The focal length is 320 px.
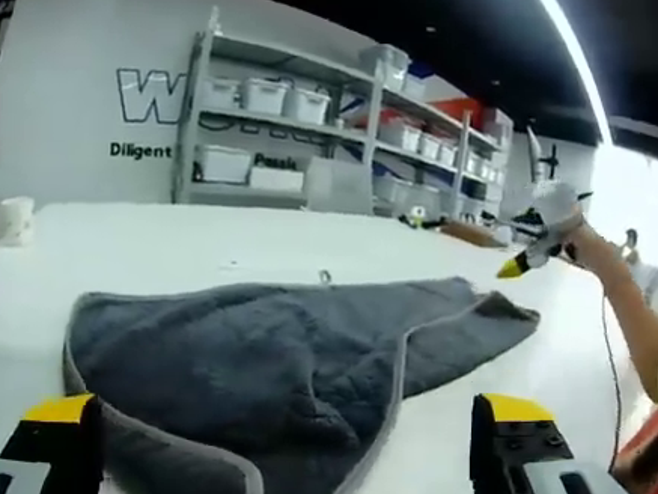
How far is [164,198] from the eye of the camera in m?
2.438

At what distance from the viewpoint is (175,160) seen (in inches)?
94.71

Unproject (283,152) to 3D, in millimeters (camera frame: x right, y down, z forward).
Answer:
(-422, -917, 2989)

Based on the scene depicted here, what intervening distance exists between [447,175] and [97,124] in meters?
4.084

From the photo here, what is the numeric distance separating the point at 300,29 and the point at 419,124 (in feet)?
6.108

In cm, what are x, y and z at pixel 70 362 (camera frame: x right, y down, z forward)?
(-20.9, 9.4, 18.4)

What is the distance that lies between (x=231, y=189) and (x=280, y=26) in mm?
1769

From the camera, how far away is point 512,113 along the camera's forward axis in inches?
183.38

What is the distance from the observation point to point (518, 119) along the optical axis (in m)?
4.836

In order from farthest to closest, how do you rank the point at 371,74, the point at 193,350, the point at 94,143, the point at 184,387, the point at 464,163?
the point at 464,163
the point at 371,74
the point at 94,143
the point at 193,350
the point at 184,387

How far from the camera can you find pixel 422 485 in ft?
0.560

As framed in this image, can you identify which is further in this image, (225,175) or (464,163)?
(464,163)

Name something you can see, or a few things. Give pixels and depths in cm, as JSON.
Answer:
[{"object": "white table", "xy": [173, 246], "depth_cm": 56.2}, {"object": "dark grey towel", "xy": [279, 366], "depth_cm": 25.6}, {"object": "small white cup", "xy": [17, 217], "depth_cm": 36.8}]

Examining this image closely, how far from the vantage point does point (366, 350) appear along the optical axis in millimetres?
329

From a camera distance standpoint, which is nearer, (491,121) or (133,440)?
(133,440)

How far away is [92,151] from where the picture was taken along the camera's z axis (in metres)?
1.950

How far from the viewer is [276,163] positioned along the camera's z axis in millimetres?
2971

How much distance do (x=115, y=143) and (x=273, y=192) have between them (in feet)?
4.559
